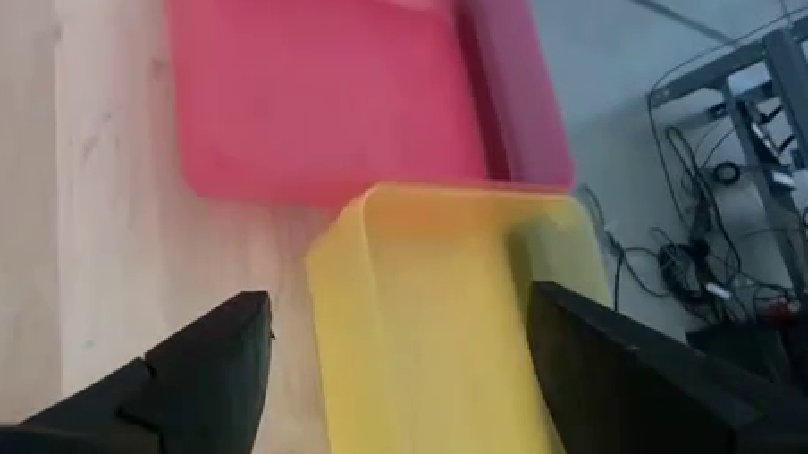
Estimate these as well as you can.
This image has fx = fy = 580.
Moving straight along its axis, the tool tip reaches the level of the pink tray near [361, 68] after 0.32 metres.
